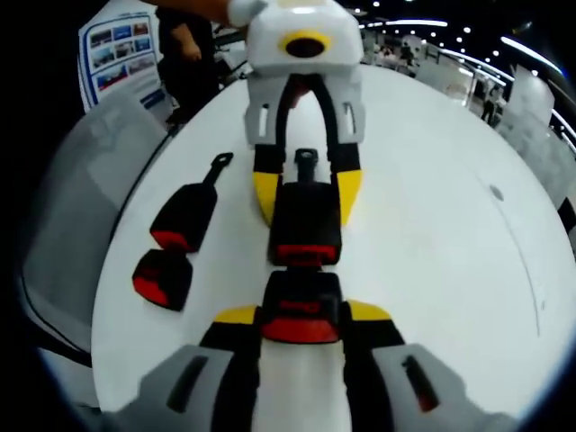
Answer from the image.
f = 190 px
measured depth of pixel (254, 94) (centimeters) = 11.8
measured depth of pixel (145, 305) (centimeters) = 12.5
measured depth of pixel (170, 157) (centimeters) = 27.9
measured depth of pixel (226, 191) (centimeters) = 20.8
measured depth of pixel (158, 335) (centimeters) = 11.0
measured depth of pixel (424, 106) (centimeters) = 42.6
